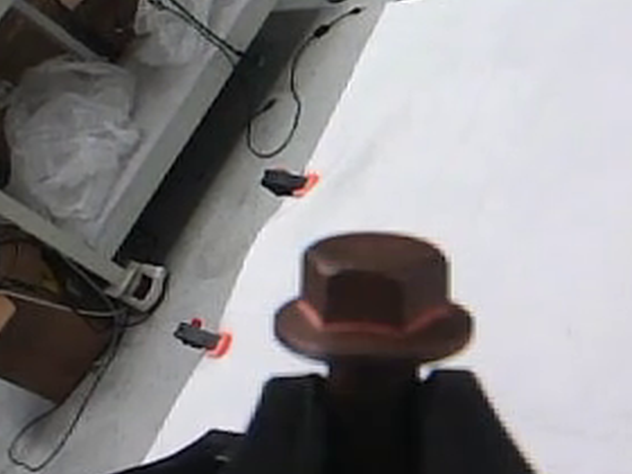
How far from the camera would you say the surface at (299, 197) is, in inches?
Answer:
About 31.1 inches.
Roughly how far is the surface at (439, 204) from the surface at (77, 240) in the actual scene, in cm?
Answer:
About 179.9 centimeters.
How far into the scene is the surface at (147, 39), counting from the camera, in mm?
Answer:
About 2631 millimeters.
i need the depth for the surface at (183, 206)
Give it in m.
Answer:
About 2.509 meters.
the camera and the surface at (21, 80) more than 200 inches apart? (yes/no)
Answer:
No.
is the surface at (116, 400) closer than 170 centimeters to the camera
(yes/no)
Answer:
No.
